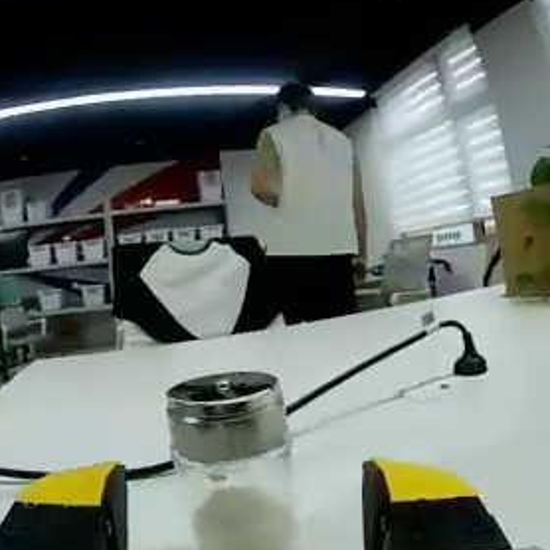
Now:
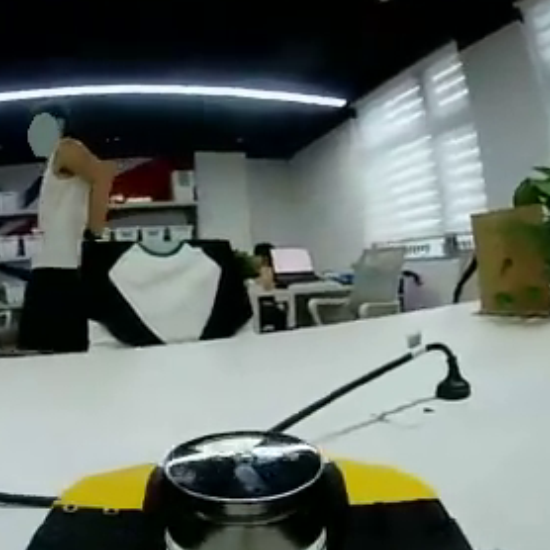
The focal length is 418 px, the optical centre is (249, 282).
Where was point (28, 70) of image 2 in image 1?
[47, 82]
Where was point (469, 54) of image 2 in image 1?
[483, 36]
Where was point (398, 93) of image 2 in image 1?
[416, 80]
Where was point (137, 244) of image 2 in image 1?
[166, 244]
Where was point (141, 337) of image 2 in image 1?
[174, 334]
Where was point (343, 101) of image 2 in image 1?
[362, 92]
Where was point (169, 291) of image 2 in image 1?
[200, 289]
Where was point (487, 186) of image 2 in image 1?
[511, 169]
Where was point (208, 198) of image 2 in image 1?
[235, 196]
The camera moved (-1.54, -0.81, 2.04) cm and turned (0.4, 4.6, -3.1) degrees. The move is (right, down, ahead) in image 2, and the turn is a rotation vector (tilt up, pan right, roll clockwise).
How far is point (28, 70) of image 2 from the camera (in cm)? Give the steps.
Same point in image 1: (47, 82)
Lens distortion: too large to triangulate
Estimated depth ≈ 278.0 cm
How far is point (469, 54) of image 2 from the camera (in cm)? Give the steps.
Same point in image 1: (483, 36)
Lens distortion: too large to triangulate
Estimated depth ≈ 249.5 cm
